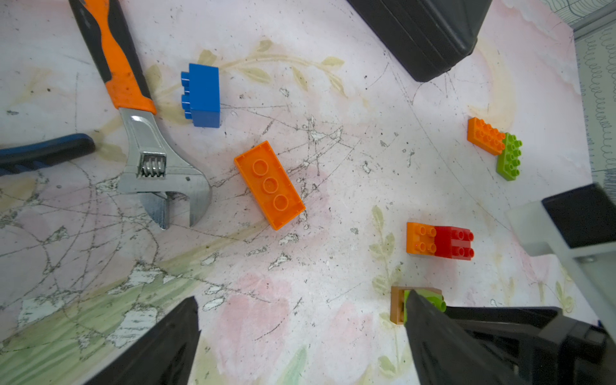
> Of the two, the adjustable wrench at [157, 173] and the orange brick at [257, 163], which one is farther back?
The orange brick
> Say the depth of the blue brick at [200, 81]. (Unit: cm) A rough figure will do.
Around 15 cm
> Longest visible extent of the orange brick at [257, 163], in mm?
Around 63 mm
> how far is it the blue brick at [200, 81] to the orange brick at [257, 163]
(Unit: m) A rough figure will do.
Around 0.07 m
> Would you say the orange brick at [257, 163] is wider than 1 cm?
Yep
